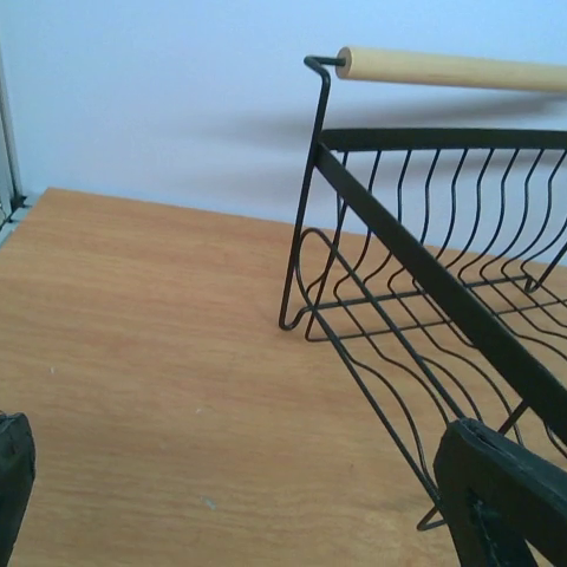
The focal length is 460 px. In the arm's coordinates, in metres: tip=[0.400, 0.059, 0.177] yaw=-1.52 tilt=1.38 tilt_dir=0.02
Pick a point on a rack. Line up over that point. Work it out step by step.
Rack: pixel (443, 292)
Going straight down, the gripper lands: below the image
Error right in the image ≈ 0.089 m
Error up in the image ≈ 0.094 m
Image right, in the arm's axes = (cos(yaw), sin(yaw)) = (cos(-1.52), sin(-1.52)) = (0.051, -0.999)
Image up, in the arm's axes = (-sin(yaw), cos(yaw)) = (0.999, 0.051)
Move = error right * image right + error up * image up = 0.089 * (0.051, -0.999) + 0.094 * (0.999, 0.051) = (0.098, -0.084) m
New position = tip + move = (0.400, 0.059) + (0.098, -0.084) = (0.498, -0.025) m
Distance to move = sqrt(0.098^2 + (-0.084)^2) = 0.129 m
Already lined up (within 0.02 m)? 0.129 >= 0.02, so no
